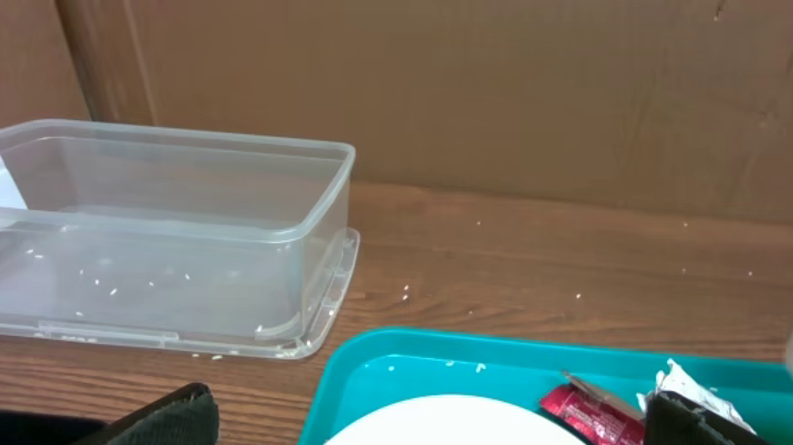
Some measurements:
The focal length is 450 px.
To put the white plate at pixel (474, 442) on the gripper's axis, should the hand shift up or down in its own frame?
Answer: In the gripper's frame, the vertical direction toward the white plate at pixel (474, 442) is down.
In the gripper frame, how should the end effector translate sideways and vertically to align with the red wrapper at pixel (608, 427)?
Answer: In the gripper's frame, pointing the fingers straight at the red wrapper at pixel (608, 427) calls for a shift of 108 millimeters to the right and 146 millimeters down.
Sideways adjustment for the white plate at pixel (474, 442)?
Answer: 24 millimeters to the right to line up with the white plate at pixel (474, 442).
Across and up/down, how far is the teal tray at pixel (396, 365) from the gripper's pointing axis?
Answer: The in-plane displacement from the gripper axis to the teal tray at pixel (396, 365) amounts to 26 millimeters to the left and 148 millimeters down.
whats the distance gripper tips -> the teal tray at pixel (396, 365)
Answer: Around 240 millimeters to the teal tray at pixel (396, 365).
